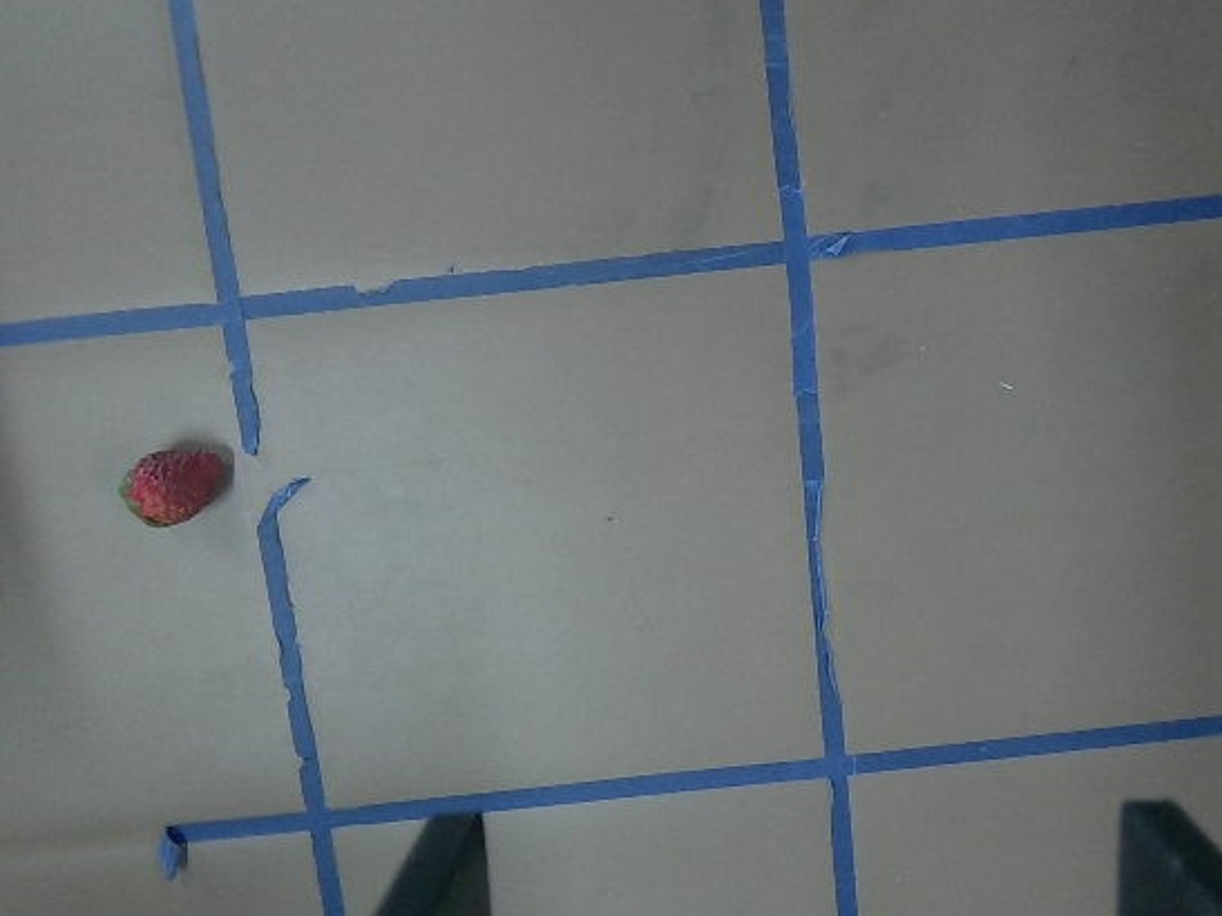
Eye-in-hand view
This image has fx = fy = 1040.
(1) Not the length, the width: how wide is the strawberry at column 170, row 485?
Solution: Roughly 4.0 cm.
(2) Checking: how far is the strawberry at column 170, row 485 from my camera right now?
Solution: It's roughly 43.3 cm from the lens.
